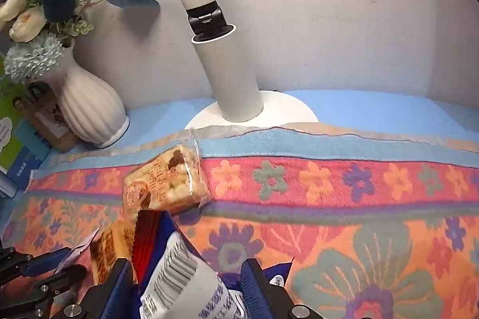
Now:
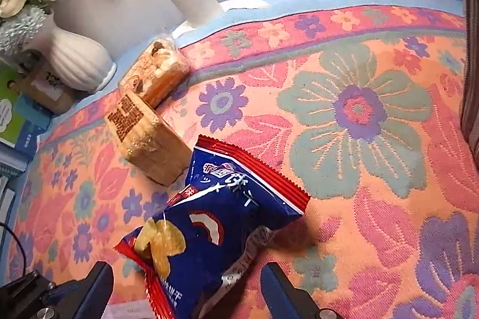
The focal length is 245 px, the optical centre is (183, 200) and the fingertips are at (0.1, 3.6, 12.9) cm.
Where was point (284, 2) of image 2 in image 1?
[339, 136]
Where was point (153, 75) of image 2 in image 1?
[165, 196]
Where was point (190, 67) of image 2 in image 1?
[209, 196]
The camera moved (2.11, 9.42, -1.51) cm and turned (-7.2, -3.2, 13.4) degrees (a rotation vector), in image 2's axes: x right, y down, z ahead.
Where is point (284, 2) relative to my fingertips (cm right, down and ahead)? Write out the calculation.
Same point in image 1: (339, 136)
Lens distortion: too large to triangulate
Estimated depth ≈ 17.1 cm
Right of the camera ≈ 10.2 cm
Down from the camera ≈ -20.1 cm
Offset = (right, down, depth) − fingertips = (10.2, -20.1, 17.1) − (0.1, 3.6, 12.9) = (10.1, -23.7, 4.2) cm
Between the fingers? no
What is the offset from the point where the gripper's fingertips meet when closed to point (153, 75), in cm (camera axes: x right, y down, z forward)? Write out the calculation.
Same point in image 1: (165, 196)
Lens distortion: too large to triangulate
Estimated depth ≈ 20.9 cm
Right of the camera ≈ -2.8 cm
Down from the camera ≈ -11.9 cm
Offset = (right, down, depth) − fingertips = (-2.8, -11.9, 20.9) − (0.1, 3.6, 12.9) = (-2.9, -15.5, 8.0) cm
Between the fingers? no
